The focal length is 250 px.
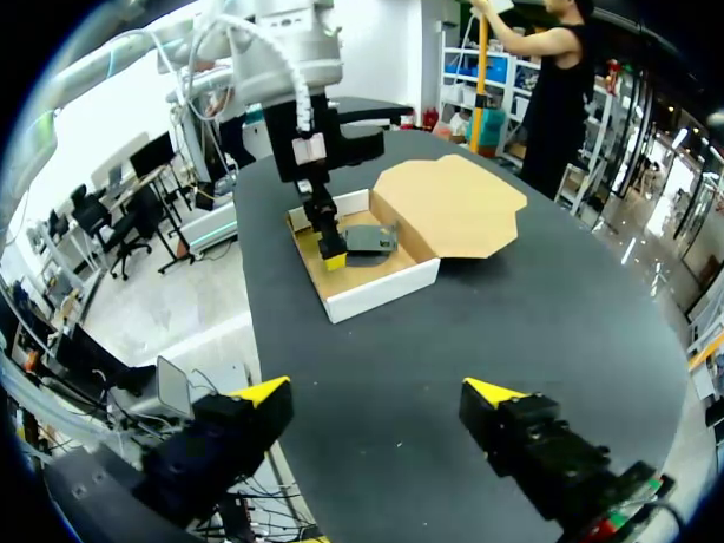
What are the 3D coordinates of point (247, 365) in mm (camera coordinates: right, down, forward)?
(-548, 431, 1015)

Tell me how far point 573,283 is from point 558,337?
0.13 metres

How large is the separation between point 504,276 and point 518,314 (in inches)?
2.61

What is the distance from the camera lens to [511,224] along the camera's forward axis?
0.29 meters

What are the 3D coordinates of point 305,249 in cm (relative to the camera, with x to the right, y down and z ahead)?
(-8.6, -3.4, 37.3)

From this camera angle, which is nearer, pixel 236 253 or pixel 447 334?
pixel 447 334

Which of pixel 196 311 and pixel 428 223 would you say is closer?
pixel 428 223

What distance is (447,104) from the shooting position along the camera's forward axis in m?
2.88

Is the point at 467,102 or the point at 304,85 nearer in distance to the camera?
the point at 304,85

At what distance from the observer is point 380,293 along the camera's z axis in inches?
10.99

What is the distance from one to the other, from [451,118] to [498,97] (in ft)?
3.43

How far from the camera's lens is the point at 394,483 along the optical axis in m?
0.16

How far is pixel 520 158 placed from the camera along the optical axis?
91.20 inches

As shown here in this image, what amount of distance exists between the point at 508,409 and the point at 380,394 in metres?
0.18

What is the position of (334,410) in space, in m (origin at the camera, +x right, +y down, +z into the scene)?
(-0.028, 0.134, 0.212)

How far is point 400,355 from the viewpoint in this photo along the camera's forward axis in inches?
9.78

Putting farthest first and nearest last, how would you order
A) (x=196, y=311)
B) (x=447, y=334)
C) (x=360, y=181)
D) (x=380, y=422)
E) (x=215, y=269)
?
1. (x=215, y=269)
2. (x=196, y=311)
3. (x=360, y=181)
4. (x=447, y=334)
5. (x=380, y=422)

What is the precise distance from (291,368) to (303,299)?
9.5cm

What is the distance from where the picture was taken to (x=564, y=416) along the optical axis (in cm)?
16.8

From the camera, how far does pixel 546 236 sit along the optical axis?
0.38 metres

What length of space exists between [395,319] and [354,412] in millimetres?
116

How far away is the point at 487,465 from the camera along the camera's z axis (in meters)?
0.16

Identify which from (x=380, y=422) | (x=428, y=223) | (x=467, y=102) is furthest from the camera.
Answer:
(x=467, y=102)
